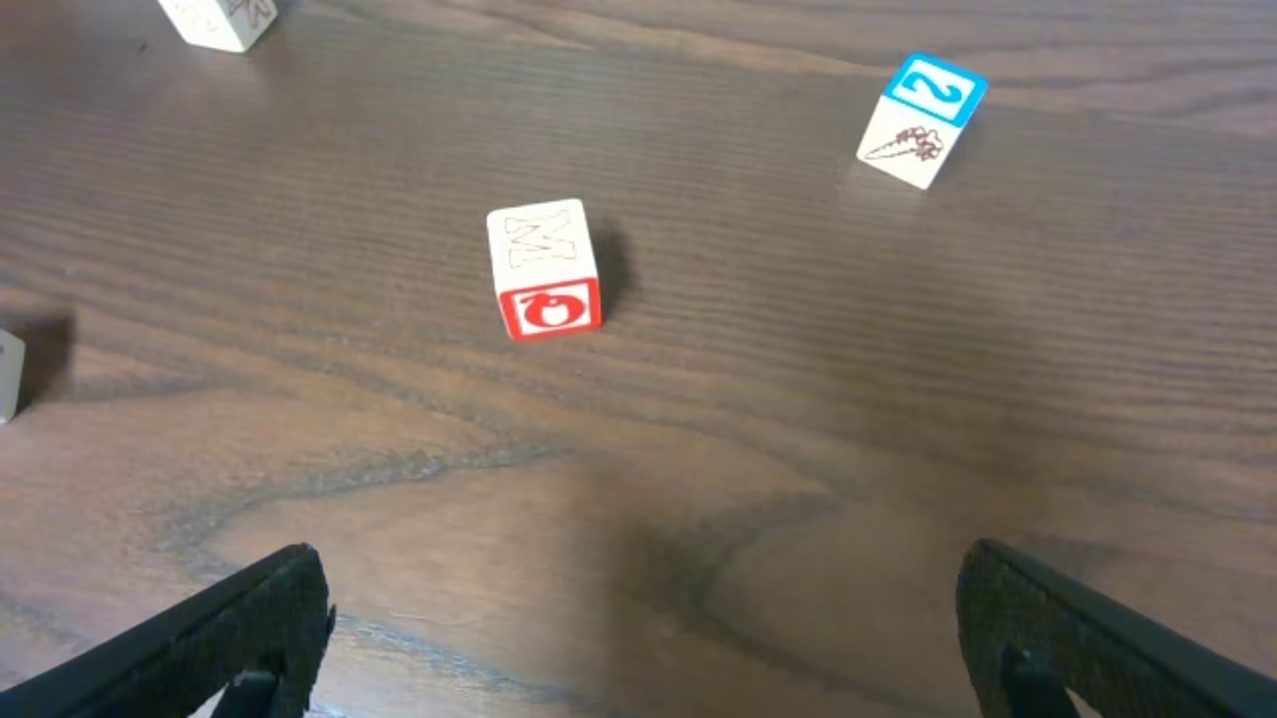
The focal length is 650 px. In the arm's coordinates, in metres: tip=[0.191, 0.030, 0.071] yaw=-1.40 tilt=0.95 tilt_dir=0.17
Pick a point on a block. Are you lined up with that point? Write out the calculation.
Block: pixel (932, 96)
Where the gripper would land if it went straight down: (633, 652)
Gap right in the image ≈ 0.103 m
Gap up in the image ≈ 0.172 m
Image right, in the arm's axes = (cos(yaw), sin(yaw)) = (cos(-1.40), sin(-1.40)) = (0.170, -0.985)
Image up, in the arm's axes = (-sin(yaw), cos(yaw)) = (0.985, 0.170)
Move = gap right × image right + gap up × image up = 0.103 × (0.170, -0.985) + 0.172 × (0.985, 0.170) = (0.187, -0.072) m
Goal = tip + move = (0.191, 0.030) + (0.187, -0.072) = (0.378, -0.042) m
Distance to move = √(0.187² + (-0.072)²) = 0.200 m
Lined up (within 0.02 m)? 0.200 ≥ 0.02, so no
